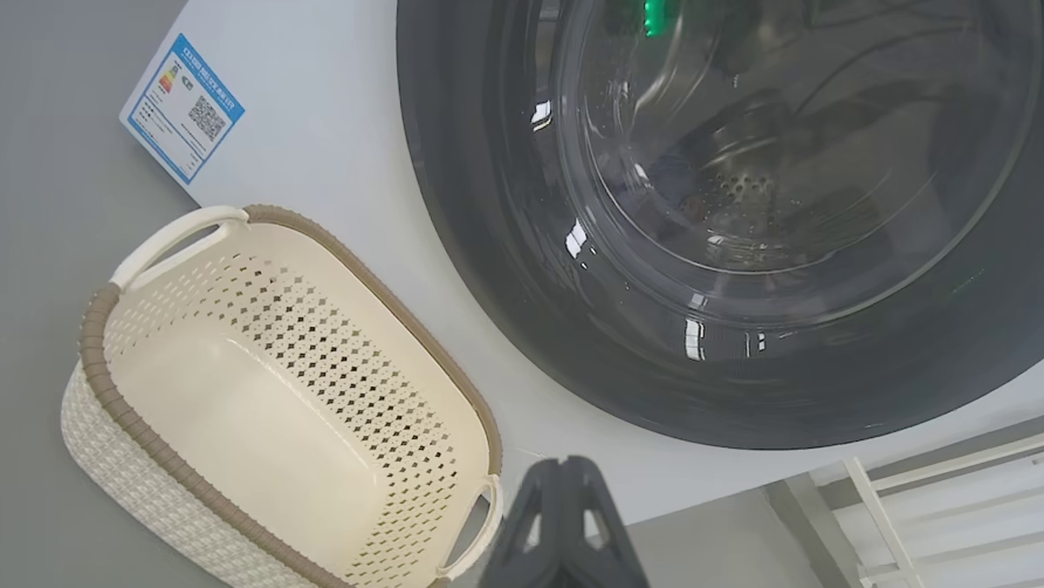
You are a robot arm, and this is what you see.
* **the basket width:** 11.1 inches
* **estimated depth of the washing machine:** 16.0 inches
